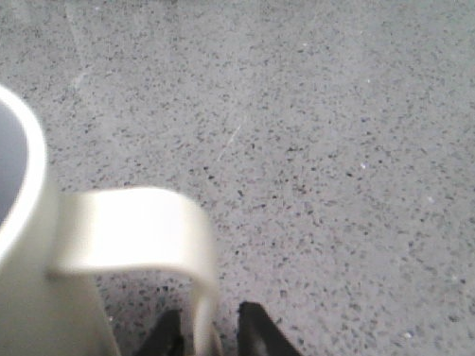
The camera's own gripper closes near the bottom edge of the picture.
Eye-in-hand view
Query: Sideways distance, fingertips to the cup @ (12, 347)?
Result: 0.025 m to the left
